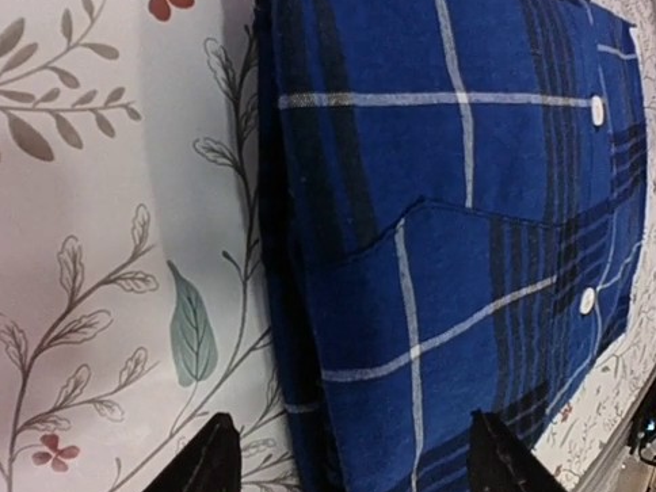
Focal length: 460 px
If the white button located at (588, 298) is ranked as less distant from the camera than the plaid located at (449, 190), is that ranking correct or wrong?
wrong

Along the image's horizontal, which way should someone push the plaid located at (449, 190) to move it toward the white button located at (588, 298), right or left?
right

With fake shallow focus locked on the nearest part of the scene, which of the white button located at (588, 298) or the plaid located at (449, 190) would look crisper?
the plaid

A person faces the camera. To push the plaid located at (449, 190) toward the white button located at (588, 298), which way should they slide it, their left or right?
left

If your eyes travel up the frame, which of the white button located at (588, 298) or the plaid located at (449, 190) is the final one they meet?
the plaid

